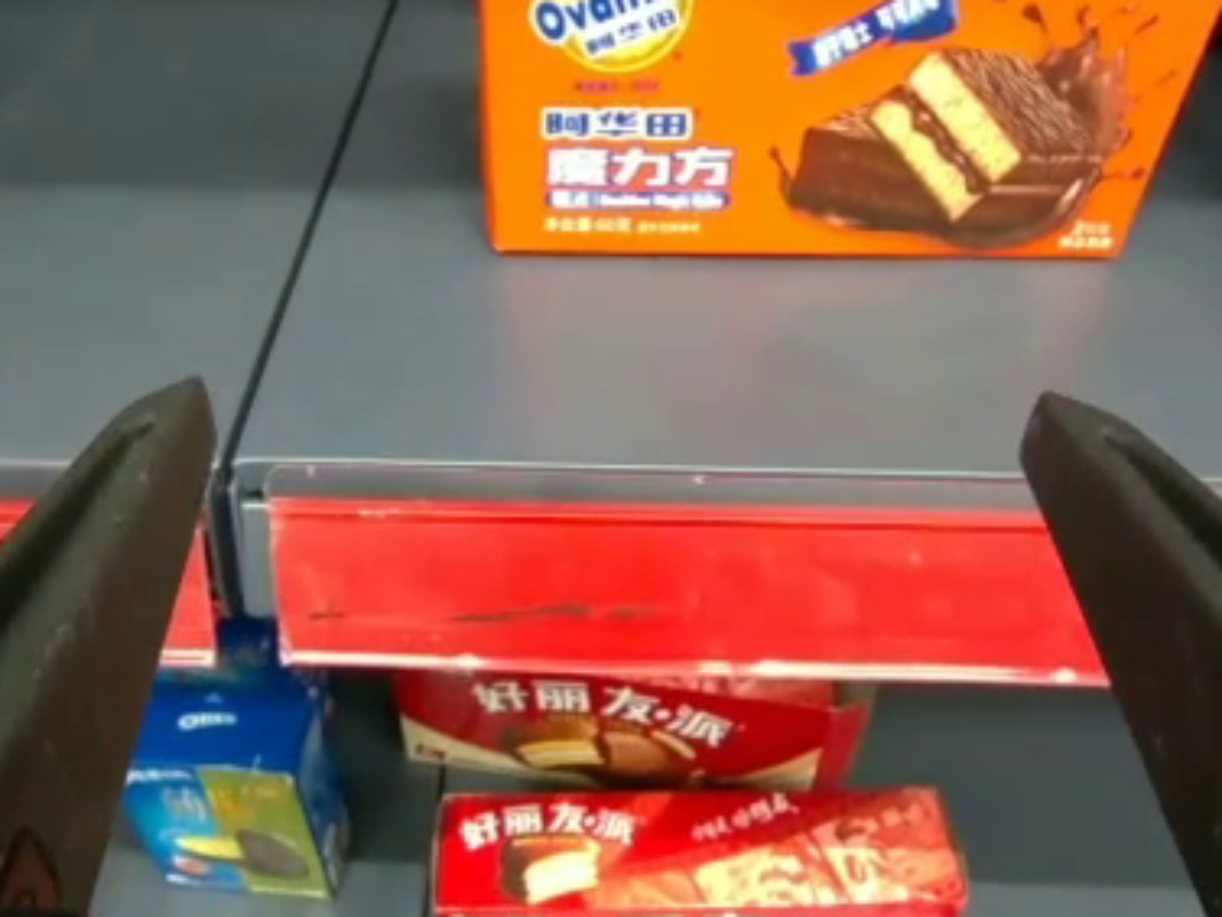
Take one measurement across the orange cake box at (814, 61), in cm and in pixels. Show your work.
Actual span ~ 17.5 cm
Edge pixels: (485, 61), (1197, 61)
Span in the image = 1197 - 485 = 712 px
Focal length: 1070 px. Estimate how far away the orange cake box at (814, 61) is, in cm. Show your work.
Depth = focal length * actual span / span in the image = 1070 * 17.5 / 712 = 26.3 cm
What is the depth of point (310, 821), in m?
0.535
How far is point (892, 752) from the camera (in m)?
0.630
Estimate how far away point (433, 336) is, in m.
0.278
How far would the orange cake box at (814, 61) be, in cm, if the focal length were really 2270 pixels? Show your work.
Depth = focal length * actual span / span in the image = 2270 * 17.5 / 712 = 55.8 cm
